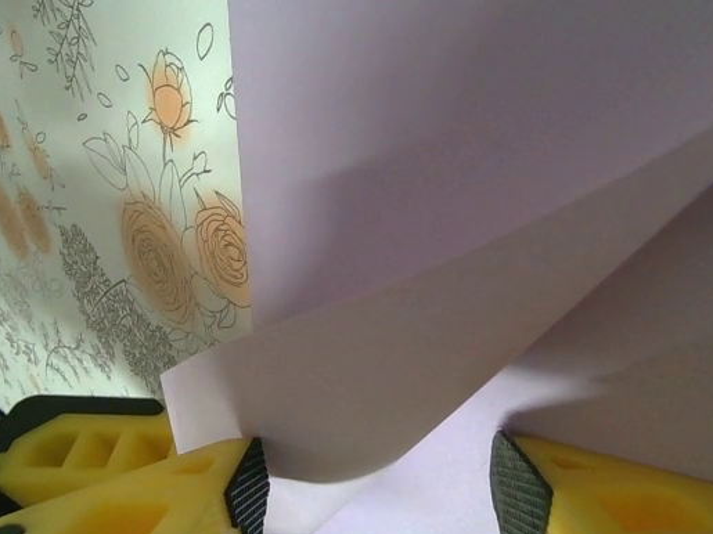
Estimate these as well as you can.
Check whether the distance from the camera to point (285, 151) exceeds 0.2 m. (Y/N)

N

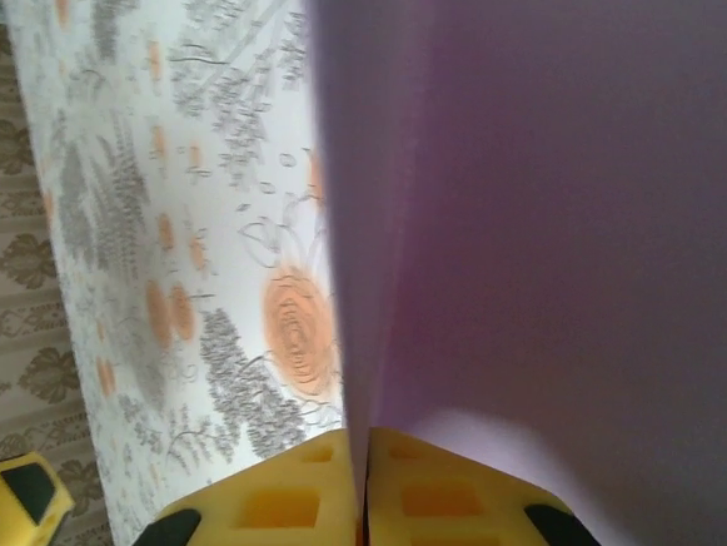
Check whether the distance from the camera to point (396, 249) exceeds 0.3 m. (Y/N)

N

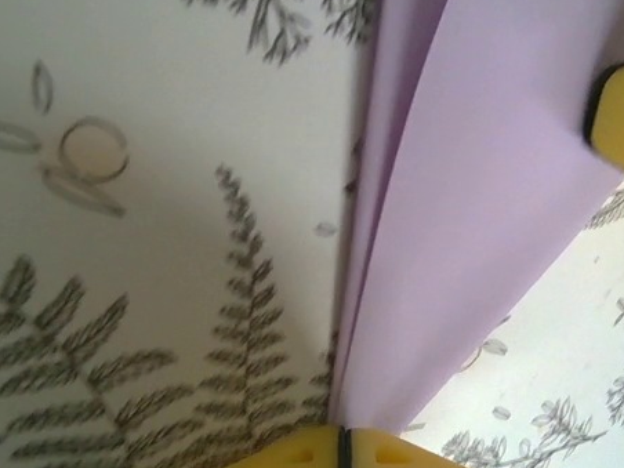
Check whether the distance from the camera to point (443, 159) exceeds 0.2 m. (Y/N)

N

